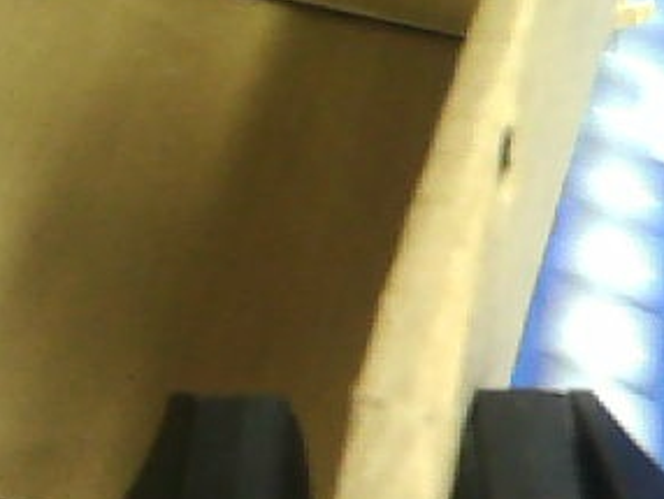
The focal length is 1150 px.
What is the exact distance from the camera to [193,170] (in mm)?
325

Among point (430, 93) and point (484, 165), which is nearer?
point (484, 165)

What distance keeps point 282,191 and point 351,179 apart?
0.02m

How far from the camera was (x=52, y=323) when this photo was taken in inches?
12.17

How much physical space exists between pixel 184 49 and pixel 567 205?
135 millimetres

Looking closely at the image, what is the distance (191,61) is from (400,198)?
7.4 centimetres

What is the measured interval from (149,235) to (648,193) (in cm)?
17.7

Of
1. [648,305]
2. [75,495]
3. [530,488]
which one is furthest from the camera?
[648,305]

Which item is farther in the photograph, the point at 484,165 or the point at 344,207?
the point at 344,207

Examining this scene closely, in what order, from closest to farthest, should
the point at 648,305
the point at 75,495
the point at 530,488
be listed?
the point at 530,488 → the point at 75,495 → the point at 648,305

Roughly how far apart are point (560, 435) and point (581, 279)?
0.875 ft

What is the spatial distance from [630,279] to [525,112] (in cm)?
25.9

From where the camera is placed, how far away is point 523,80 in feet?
0.41

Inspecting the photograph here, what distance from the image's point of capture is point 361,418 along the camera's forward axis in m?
0.10

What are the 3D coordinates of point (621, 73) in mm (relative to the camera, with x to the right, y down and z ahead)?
(108, -66, 423)

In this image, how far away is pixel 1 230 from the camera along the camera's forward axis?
0.32m

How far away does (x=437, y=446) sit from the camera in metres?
0.10

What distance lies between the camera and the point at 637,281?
0.38 metres

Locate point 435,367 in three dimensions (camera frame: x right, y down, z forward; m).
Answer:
(0.009, 0.010, 0.101)

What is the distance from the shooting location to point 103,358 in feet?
1.00

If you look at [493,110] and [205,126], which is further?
[205,126]

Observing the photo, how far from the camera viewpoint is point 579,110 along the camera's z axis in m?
0.25

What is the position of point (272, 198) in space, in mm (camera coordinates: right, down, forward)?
(-16, -14, 321)
